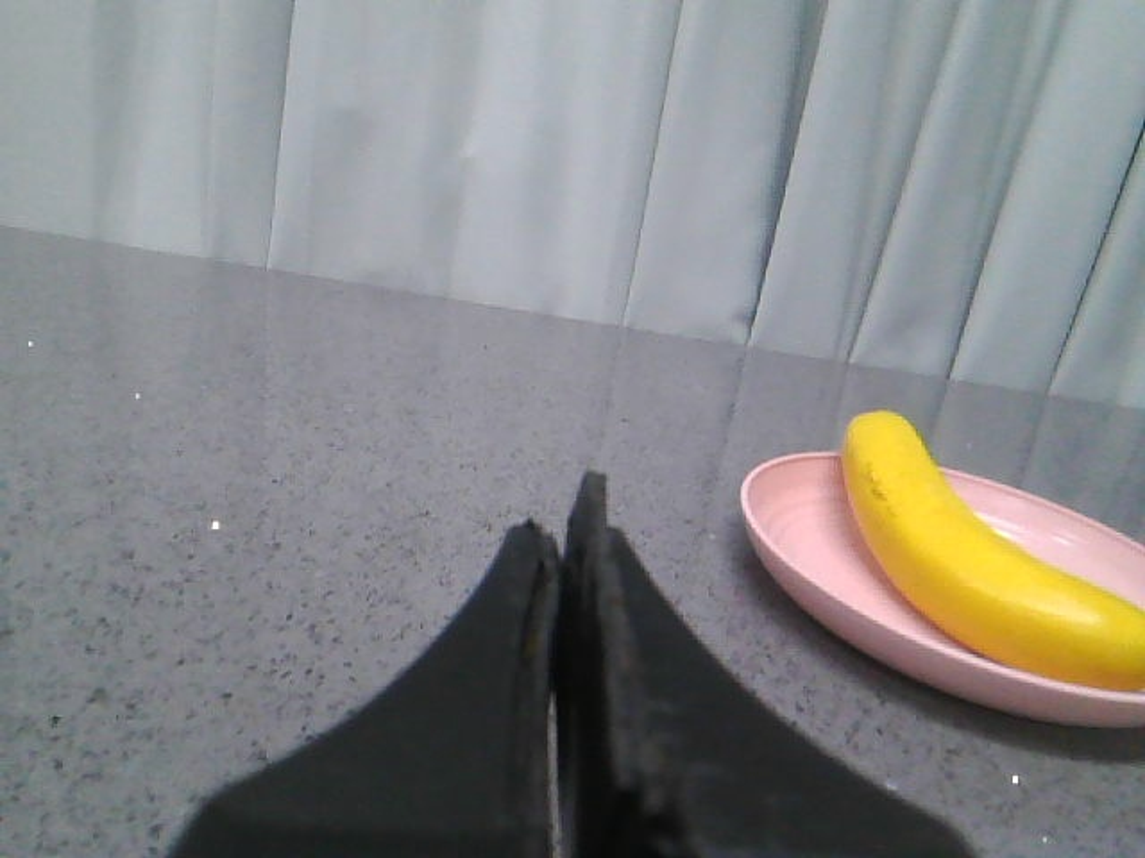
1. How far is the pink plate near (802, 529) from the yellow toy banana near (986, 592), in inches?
4.0
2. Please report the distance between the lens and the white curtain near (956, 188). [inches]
29.8
